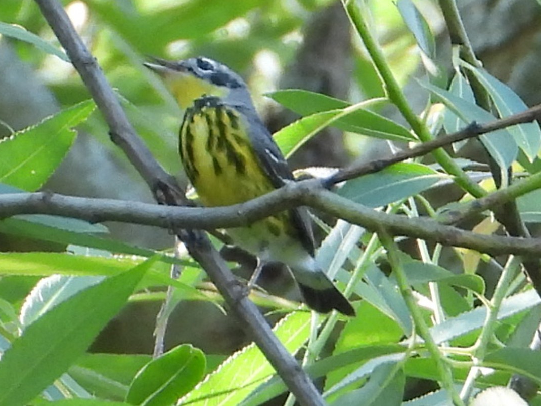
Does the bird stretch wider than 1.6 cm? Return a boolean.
True

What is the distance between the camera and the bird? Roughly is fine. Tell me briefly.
That's 67 cm.

